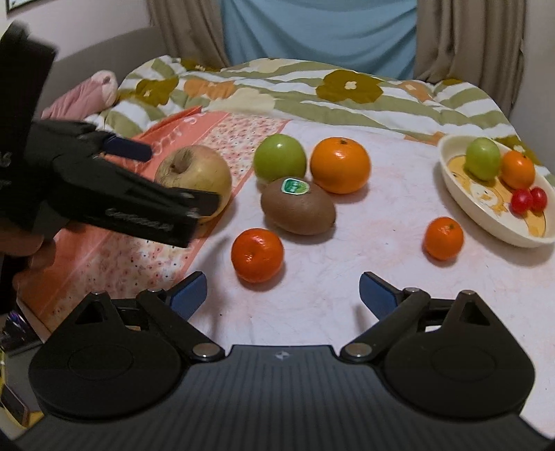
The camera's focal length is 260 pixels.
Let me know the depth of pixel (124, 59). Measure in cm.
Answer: 98.3 cm
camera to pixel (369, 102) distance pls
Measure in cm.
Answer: 78.0 cm
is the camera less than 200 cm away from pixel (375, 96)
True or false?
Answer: true
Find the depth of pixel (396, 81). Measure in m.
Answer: 1.047 m
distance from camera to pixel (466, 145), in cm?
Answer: 28.3 cm
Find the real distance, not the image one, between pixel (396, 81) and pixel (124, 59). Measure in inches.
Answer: 54.7 in
